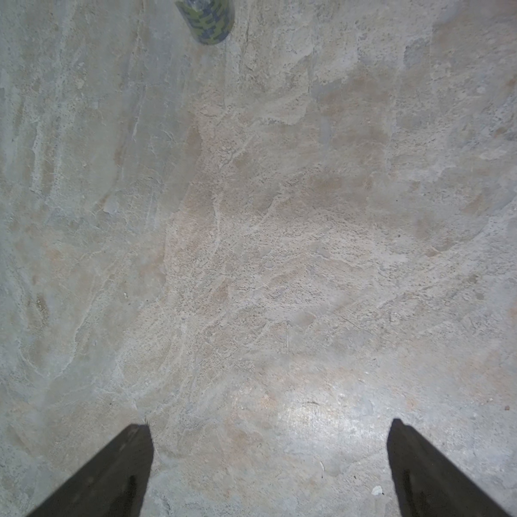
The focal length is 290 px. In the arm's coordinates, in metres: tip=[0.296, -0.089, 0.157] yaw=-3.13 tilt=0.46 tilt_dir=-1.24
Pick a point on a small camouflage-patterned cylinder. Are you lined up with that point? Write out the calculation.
Small camouflage-patterned cylinder: pixel (210, 19)
Spot straight below the gripper: (301, 327)
Gap right in the image: about -0.066 m
Gap up in the image: about 0.221 m
Image right, in the arm's axes = (cos(yaw), sin(yaw)) = (cos(-3.13), sin(-3.13)) = (-1.000, -0.012)
Image up, in the arm's axes = (-sin(yaw), cos(yaw)) = (0.012, -1.000)
Move = gap right * image right + gap up * image up = -0.066 * (-1.000, -0.012) + 0.221 * (0.012, -1.000) = (0.069, -0.220) m
Goal = tip + move = (0.296, -0.089) + (0.069, -0.220) = (0.365, -0.309) m
Distance to move = sqrt(0.069^2 + (-0.220)^2) = 0.231 m
Lined up (within 0.02 m)? 0.231 >= 0.02, so no
